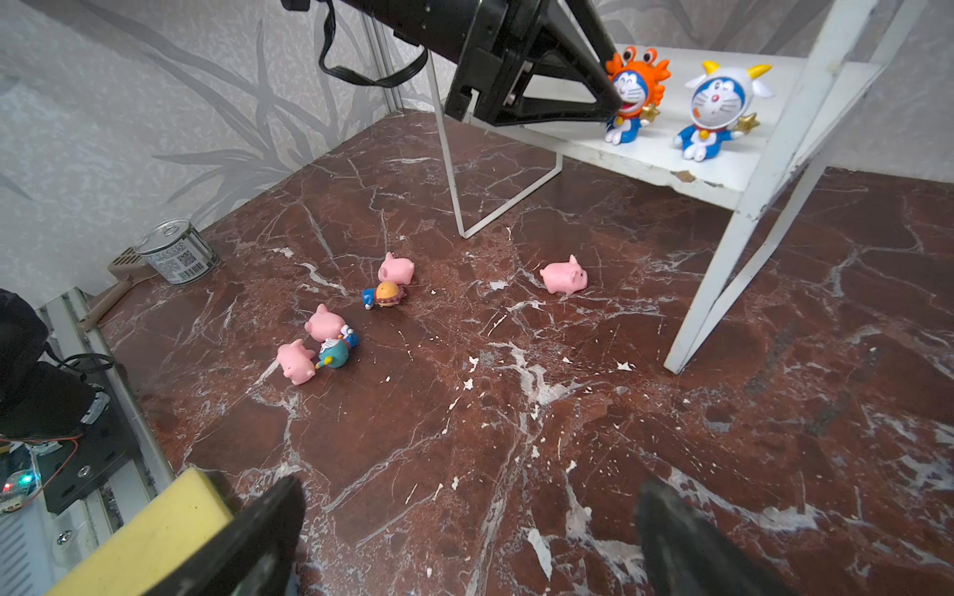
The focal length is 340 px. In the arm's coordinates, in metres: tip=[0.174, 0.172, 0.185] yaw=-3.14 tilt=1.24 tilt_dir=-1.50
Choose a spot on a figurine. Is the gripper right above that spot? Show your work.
Figurine: at (727, 88)
Where the gripper would land: (510, 578)
Error right in the image ~ 0.147 m
Error up in the image ~ 0.169 m
Image right, in the arm's axes = (cos(yaw), sin(yaw)) = (cos(-3.14), sin(-3.14)) = (-1.000, -0.002)
Image up, in the arm's axes = (-sin(yaw), cos(yaw)) = (0.002, -1.000)
Move = error right * image right + error up * image up = 0.147 * (-1.000, -0.002) + 0.169 * (0.002, -1.000) = (-0.147, -0.169) m
Goal = tip + move = (0.174, 0.172) + (-0.147, -0.169) = (0.027, 0.003) m
Distance to move = sqrt((-0.147)**2 + (-0.169)**2) = 0.224 m
Lined up (within 0.02 m)? 0.224 >= 0.02, so no
